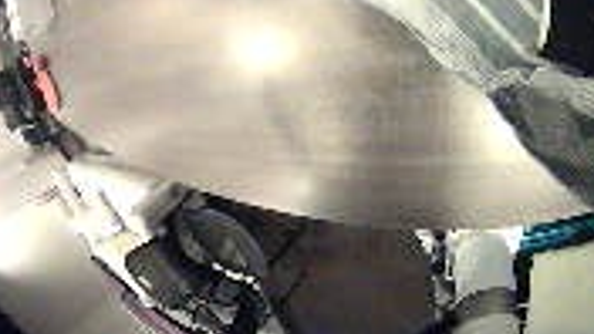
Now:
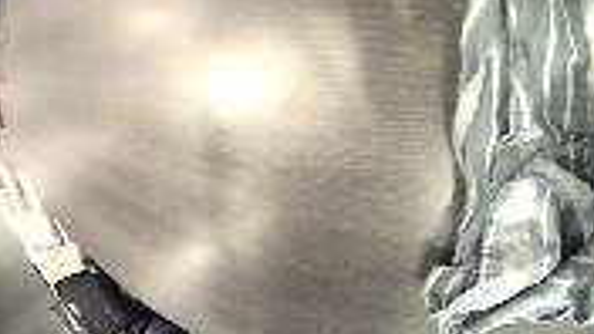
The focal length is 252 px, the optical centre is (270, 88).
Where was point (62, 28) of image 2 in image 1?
out of view
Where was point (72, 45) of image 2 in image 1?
out of view
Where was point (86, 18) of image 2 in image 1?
out of view
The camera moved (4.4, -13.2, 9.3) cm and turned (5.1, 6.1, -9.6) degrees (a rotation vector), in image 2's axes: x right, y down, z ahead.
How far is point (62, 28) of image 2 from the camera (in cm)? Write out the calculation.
Same point in image 1: out of view, so can't triangulate
Depth ~ 22.6 cm
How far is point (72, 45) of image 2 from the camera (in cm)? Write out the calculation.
Same point in image 1: out of view, so can't triangulate
Depth ~ 21.9 cm
